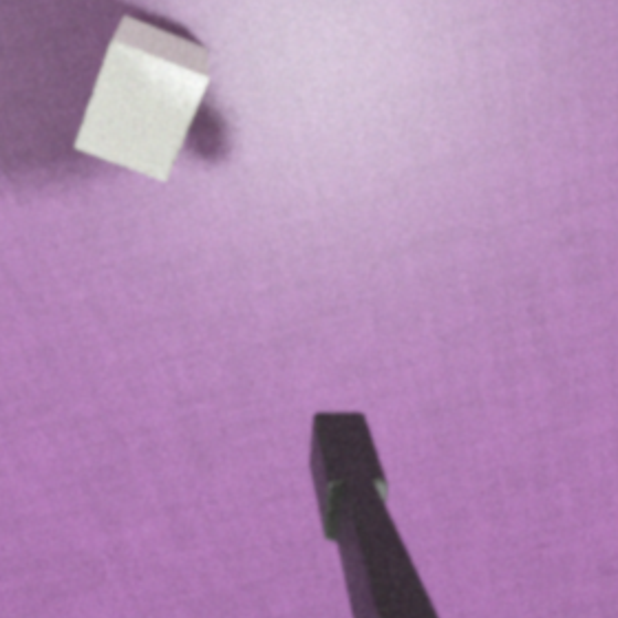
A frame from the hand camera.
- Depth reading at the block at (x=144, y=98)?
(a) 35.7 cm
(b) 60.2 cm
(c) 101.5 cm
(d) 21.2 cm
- d
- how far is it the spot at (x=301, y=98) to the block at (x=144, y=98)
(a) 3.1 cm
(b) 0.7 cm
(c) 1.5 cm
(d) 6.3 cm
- d
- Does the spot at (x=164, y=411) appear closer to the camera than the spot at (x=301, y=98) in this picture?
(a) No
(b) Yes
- a
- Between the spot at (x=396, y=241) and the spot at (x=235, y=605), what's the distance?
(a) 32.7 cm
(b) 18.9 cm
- b
